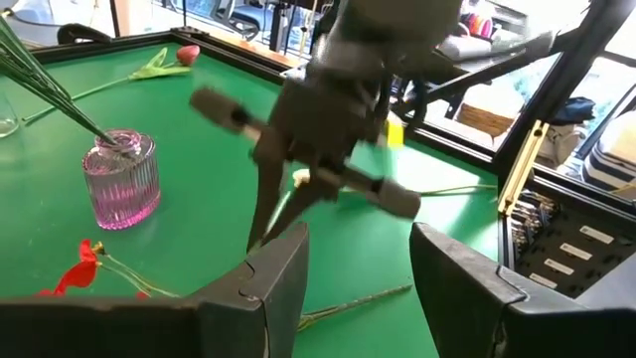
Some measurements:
If the right side of the image is trimmed away right up to the gripper, is the pink vase removed?
(1) yes
(2) no
Answer: 2
If this image were projected onto a see-through screen, is the pink vase on the left or right for viewers behind the screen?
(1) left
(2) right
Answer: 2
